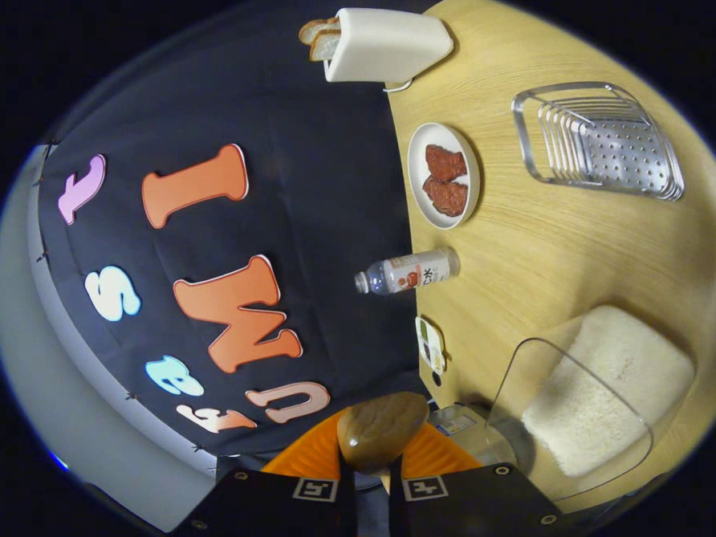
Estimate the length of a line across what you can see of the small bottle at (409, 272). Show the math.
Real span ~ 18.9 cm
Edge pixels: (356, 283), (459, 262)
Apparent span = sqrt((459 - 356)**2 + (283 - 262)**2) = 105 px
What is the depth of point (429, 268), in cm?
42.6
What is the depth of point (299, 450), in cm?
8.8
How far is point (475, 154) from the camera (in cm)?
28.2
